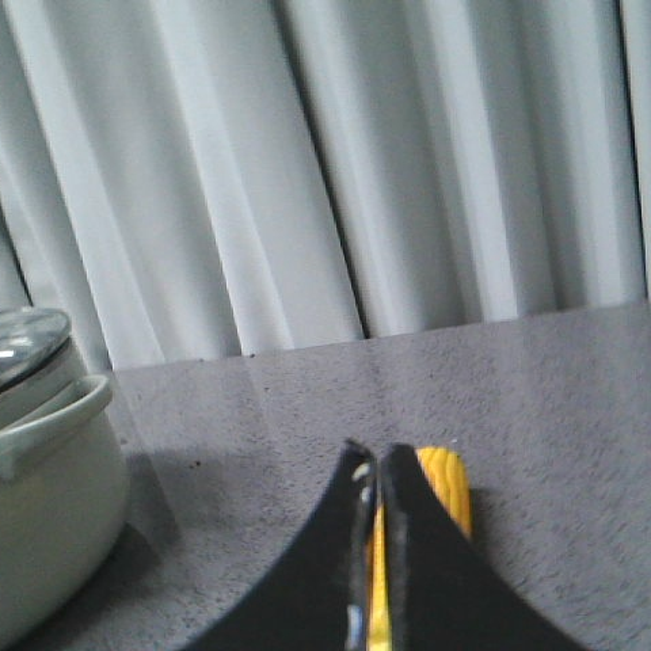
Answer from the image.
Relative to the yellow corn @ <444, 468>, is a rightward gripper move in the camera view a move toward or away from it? Toward
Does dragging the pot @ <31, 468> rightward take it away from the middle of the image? No
